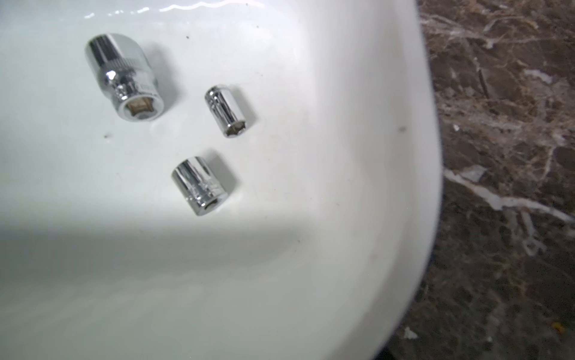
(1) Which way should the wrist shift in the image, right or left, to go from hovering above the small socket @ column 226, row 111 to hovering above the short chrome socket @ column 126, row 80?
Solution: left
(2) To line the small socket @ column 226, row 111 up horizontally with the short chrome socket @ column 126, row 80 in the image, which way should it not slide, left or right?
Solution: right
